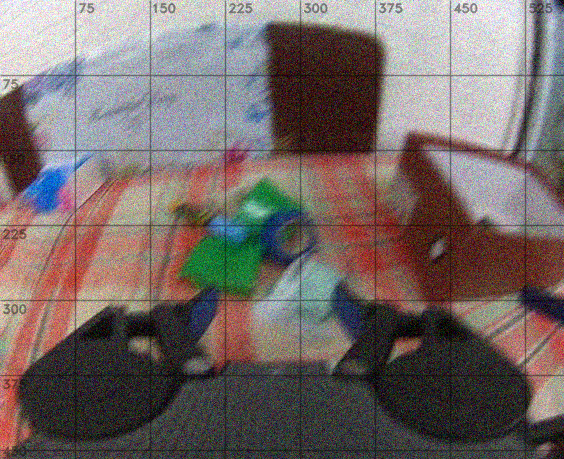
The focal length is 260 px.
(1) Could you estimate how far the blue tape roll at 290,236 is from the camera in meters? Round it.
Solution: Approximately 0.27 metres.
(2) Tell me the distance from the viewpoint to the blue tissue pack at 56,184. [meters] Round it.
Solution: Approximately 0.32 metres.
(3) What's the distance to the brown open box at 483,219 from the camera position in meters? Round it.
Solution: Approximately 0.27 metres.
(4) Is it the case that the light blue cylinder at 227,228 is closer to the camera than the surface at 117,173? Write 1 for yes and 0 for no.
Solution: 1
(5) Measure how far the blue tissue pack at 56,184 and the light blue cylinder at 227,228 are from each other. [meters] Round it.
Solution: Approximately 0.32 metres.
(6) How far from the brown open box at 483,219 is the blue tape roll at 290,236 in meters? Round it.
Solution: Approximately 0.27 metres.
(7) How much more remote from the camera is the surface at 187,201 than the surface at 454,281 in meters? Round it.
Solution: Approximately 0.16 metres.
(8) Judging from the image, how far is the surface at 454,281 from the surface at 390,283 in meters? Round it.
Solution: Approximately 0.07 metres.
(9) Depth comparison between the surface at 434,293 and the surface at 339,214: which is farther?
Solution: The surface at 339,214.
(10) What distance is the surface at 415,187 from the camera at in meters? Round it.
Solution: Approximately 0.27 metres.
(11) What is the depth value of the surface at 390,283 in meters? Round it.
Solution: Approximately 0.26 metres.
